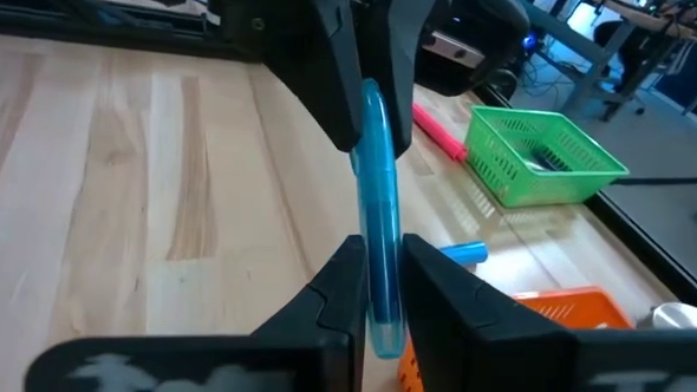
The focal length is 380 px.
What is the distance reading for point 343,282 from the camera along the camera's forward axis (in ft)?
0.248

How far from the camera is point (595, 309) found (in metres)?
0.247

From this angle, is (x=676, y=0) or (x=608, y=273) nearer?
(x=608, y=273)

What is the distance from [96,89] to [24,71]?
2.33 inches

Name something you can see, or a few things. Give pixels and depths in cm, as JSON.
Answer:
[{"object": "marker", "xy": [379, 193], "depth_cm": 11.4}]

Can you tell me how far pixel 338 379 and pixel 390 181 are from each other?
8.0 centimetres

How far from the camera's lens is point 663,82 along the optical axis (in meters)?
3.848

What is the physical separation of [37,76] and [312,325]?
1.320ft

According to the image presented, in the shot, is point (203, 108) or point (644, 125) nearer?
point (203, 108)

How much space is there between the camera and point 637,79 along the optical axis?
3106mm

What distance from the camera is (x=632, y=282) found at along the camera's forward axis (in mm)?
360

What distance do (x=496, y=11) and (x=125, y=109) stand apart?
31.1 cm

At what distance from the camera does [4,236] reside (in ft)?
0.735

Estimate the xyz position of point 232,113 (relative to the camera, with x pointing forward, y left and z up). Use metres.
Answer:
(0.376, 0.114, 0.081)

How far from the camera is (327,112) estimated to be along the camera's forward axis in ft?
0.419

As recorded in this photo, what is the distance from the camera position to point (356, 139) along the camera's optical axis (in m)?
0.121

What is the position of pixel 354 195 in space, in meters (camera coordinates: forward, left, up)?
(0.339, -0.006, 0.001)

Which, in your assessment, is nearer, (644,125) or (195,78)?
(195,78)
